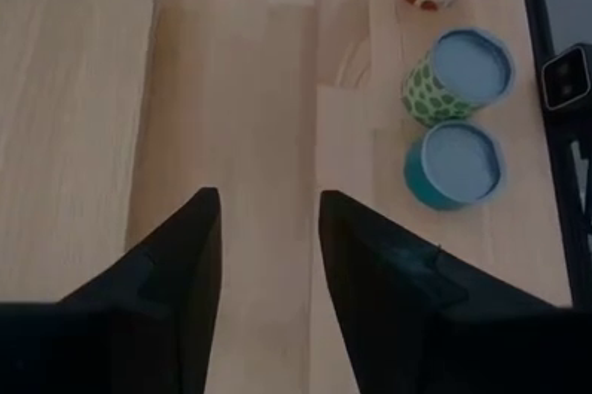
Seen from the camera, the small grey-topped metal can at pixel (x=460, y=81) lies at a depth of 35.5cm.
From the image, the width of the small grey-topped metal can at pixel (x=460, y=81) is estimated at 6.0cm.
